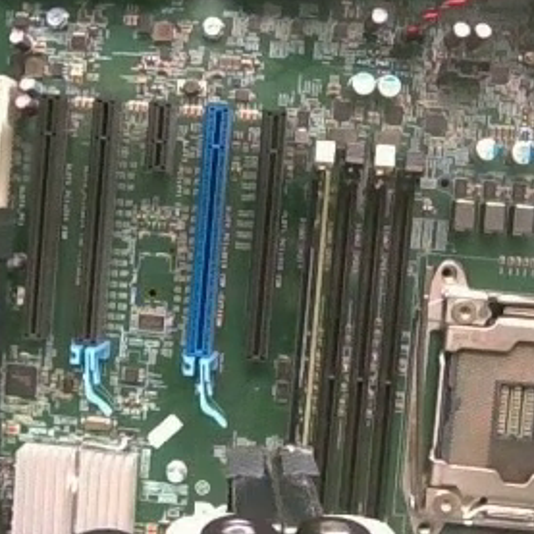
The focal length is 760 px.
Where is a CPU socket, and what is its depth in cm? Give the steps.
Location: (531, 384)
Edges: (506, 527), (529, 297)
Span in pixels = √((529 - 506)² + (527 - 297)²) = 231 px
Real span ≈ 8.3 cm
Distance = focal length · real span / span in pixels = 760 · 8.3 / 231 = 27.3 cm
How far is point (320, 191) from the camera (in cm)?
25.1
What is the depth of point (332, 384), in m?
0.276
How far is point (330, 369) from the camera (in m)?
0.276
